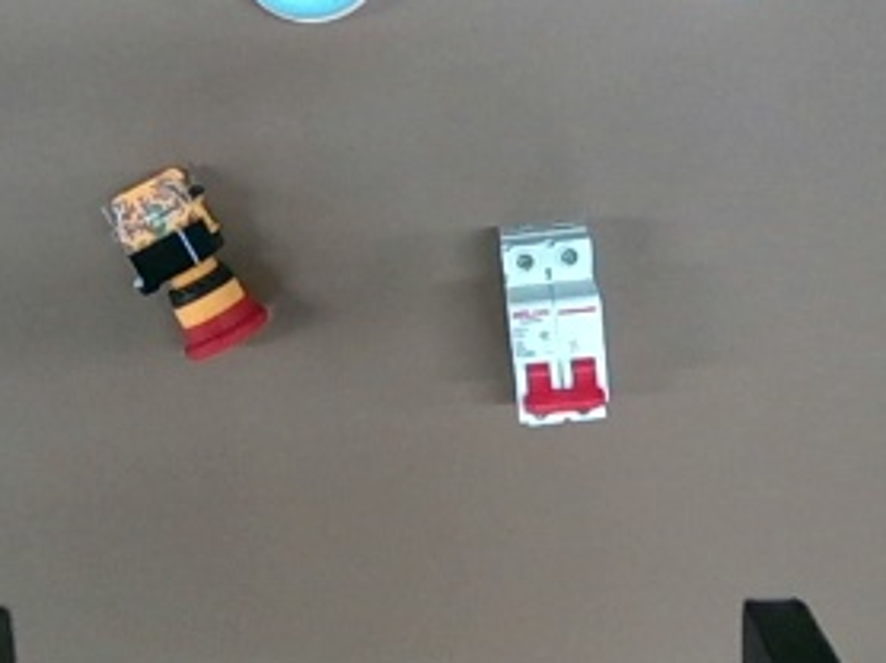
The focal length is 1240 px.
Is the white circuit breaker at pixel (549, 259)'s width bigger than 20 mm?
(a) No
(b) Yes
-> b
